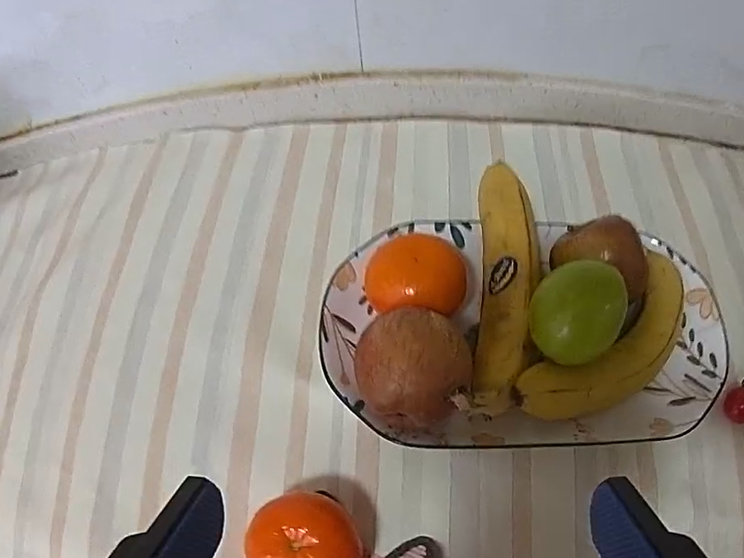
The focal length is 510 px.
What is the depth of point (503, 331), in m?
0.298
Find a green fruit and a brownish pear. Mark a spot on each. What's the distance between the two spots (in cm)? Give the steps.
Green fruit: at (576, 310), depth ≈ 25.8 cm
Brownish pear: at (608, 239), depth ≈ 28.7 cm
Offset across the image ≈ 5.6 cm
Depth offset = 28.7 - 25.8 = 2.9 cm
Distance = √(offset across the image² + depth offset²) = √(5.6² + 2.9²) = 6.3 cm
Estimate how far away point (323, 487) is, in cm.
30.1
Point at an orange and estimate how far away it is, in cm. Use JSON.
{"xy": [301, 544], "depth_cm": 24.1}
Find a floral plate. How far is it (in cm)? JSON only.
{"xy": [681, 396], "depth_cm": 30.3}
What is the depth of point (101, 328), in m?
0.354
